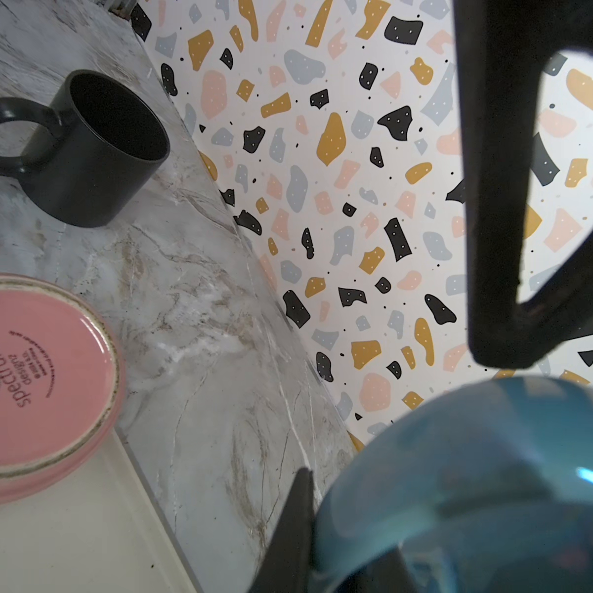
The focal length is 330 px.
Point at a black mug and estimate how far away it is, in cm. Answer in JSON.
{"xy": [97, 147], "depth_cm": 24.9}
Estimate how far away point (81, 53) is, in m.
0.405
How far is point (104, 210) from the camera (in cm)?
30.1
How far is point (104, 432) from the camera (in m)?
0.150
